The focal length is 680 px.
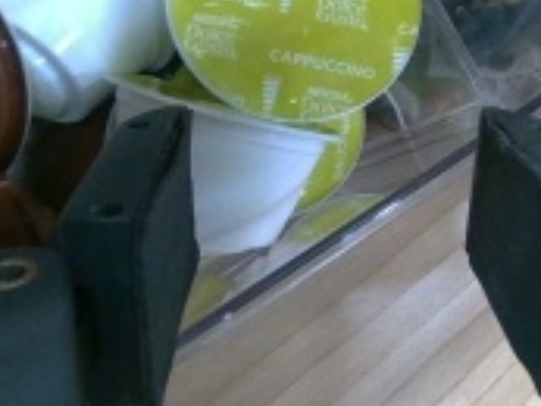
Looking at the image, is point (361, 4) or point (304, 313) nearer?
point (361, 4)

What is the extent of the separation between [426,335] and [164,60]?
0.361 ft

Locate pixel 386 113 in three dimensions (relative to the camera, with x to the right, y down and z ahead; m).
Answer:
(0.031, -0.024, 0.179)

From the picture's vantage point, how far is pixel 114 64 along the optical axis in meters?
0.15

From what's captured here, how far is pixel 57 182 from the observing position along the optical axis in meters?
0.15

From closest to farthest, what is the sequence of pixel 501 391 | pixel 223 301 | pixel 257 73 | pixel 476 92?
pixel 223 301 < pixel 257 73 < pixel 476 92 < pixel 501 391

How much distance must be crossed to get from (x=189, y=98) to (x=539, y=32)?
0.322 ft

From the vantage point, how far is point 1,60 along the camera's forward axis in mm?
139

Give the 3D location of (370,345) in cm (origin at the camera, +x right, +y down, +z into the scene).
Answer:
(2.9, 4.1, 19.8)

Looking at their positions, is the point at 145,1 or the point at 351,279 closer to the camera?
the point at 145,1

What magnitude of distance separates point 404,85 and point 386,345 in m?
0.07

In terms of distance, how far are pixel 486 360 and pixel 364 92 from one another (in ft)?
0.33

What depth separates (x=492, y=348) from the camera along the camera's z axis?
20.0 centimetres

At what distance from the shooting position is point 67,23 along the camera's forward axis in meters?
0.14

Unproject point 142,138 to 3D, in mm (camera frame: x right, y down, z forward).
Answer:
(-18, -9, 99)

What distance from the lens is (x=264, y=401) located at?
0.610ft

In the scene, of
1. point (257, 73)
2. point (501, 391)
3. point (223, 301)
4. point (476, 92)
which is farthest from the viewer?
point (501, 391)

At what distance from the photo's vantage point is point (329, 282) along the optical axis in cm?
20.7

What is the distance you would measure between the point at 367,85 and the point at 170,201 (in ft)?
0.21

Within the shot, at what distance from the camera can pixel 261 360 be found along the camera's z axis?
0.629ft

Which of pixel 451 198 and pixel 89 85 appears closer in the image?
pixel 89 85

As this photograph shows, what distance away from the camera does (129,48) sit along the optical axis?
15.2cm

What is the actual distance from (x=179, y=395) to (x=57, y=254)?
114 millimetres
